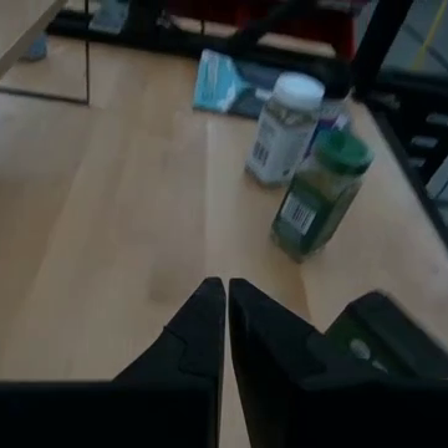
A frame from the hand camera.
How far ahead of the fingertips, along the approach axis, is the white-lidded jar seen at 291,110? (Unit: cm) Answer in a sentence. Along where the gripper points, the separation between its tips and the white-lidded jar seen at 291,110 is 28.8 cm.
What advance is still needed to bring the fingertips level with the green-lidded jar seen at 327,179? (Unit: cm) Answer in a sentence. The along-axis distance from the fingertips to the green-lidded jar seen at 327,179 works out to 20.3 cm.
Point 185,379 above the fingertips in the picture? No.
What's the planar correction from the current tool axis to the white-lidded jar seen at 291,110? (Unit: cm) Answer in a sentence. In the gripper's own frame, pointing the fingers straight at the white-lidded jar seen at 291,110 calls for a shift of 8.1 cm right and 3.1 cm up.
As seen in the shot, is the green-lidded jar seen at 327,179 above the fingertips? Yes.
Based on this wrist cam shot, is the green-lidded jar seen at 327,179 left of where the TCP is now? no
